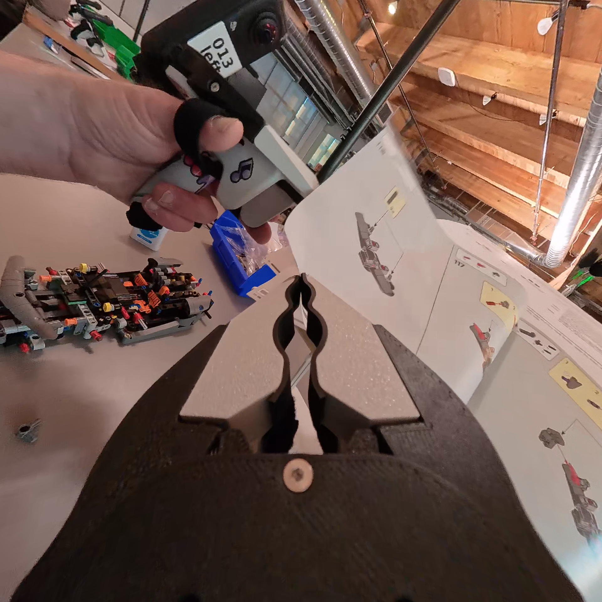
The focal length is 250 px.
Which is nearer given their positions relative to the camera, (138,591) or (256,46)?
(138,591)

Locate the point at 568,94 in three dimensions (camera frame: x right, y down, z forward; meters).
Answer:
(2.700, -2.083, 2.548)

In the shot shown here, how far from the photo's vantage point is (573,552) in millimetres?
181

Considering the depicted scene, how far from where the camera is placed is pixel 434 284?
0.25 m

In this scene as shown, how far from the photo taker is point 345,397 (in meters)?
0.07

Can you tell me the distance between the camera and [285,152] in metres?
0.16

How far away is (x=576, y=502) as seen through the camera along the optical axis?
0.620ft

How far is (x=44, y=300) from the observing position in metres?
0.27

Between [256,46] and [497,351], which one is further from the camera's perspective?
[497,351]

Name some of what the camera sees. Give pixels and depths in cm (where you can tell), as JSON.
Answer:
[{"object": "half-built lego model", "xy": [97, 303], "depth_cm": 28.4}, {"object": "blue bin", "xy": [241, 260]}, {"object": "counter", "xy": [81, 407], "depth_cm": 23.8}]

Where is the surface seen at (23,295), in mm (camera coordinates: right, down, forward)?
(-264, -5, 240)

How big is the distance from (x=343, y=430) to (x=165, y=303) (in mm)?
355

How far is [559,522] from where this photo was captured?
0.596 ft

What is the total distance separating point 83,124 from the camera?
16.7 cm

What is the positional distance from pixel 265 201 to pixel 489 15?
4574 millimetres

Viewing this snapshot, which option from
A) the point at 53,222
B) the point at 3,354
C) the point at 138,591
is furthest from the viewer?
the point at 53,222

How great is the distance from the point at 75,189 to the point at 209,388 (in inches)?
23.30

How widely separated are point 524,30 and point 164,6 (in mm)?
5482
